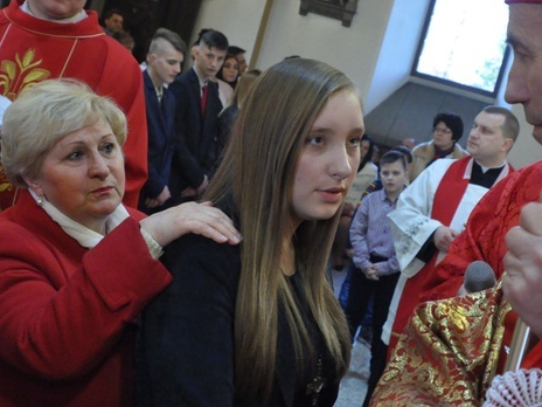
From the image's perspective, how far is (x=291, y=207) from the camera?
2.04 metres

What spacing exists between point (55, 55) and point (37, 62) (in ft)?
0.24

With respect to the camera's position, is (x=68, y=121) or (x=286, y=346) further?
(x=68, y=121)

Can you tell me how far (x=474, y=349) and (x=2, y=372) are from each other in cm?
114

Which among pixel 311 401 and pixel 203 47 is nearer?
pixel 311 401

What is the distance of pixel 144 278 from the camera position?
1.91 m

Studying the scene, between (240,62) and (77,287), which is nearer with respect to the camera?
(77,287)

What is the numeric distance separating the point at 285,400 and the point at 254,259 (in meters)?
0.29

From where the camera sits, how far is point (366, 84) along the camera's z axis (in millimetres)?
13511

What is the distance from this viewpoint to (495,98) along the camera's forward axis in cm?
1414

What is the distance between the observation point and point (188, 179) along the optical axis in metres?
7.08

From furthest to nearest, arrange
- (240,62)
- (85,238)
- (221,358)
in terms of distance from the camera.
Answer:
(240,62) > (85,238) > (221,358)

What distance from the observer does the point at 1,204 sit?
3.34 m

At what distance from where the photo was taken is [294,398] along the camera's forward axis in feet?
6.50

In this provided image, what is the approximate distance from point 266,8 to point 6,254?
12112 mm

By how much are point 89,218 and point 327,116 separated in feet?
2.78

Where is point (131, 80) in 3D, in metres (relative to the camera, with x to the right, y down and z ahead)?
(-0.55, -0.48, 3.80)

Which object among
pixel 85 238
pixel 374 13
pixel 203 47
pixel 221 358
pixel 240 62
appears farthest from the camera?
pixel 374 13

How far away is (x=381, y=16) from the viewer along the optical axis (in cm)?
1348

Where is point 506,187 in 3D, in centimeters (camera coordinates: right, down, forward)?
(66, -4, 268)

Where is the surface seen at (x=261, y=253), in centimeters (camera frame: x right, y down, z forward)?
(-2, 10, 193)

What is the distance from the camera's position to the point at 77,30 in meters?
3.75

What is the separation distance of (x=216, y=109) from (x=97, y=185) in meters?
5.13
